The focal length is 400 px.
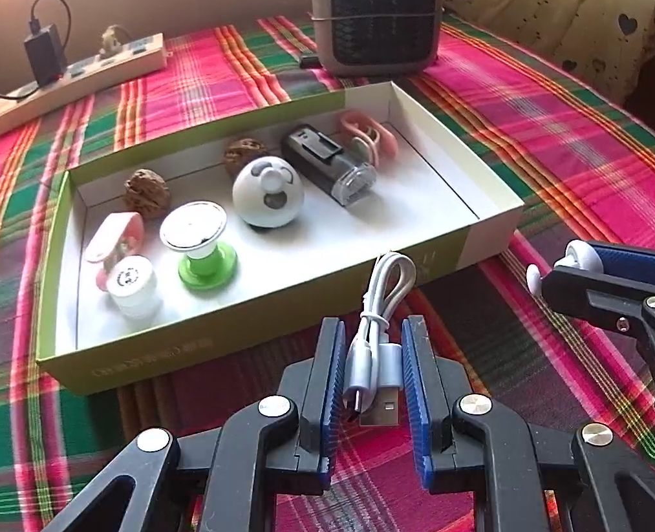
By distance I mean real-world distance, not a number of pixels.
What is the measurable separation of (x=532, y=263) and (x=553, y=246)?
22mm

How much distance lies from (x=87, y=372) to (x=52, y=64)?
0.407 metres

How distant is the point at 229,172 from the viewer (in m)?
0.240

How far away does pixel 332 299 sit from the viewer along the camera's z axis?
0.561 ft

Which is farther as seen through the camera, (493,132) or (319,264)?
(493,132)

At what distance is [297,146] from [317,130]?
36 mm

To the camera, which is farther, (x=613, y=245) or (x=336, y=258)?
(x=336, y=258)

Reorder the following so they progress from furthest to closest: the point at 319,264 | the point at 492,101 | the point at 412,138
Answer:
the point at 492,101
the point at 412,138
the point at 319,264

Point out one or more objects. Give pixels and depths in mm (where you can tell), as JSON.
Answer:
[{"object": "white ball-shaped gadget", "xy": [268, 191], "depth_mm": 216}, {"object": "small heater", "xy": [377, 3], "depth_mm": 284}, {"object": "green-based spool", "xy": [203, 240], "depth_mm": 176}, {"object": "power strip", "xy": [77, 85], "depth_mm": 361}, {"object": "shallow white-and-green box", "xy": [491, 233], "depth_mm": 184}, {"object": "coiled white USB cable", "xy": [381, 304]}]

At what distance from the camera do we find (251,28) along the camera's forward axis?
1.548 feet

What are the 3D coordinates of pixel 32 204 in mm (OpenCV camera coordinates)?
(-242, -42, 256)

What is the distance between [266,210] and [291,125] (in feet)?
0.264

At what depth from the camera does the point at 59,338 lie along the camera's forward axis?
0.159m

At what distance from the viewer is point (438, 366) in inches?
3.73

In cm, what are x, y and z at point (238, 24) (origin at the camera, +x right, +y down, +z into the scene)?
(-13.5, -33.7, 48.3)

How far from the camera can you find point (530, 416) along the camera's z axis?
150 millimetres

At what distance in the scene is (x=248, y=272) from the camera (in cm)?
20.6

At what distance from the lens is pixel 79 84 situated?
362mm
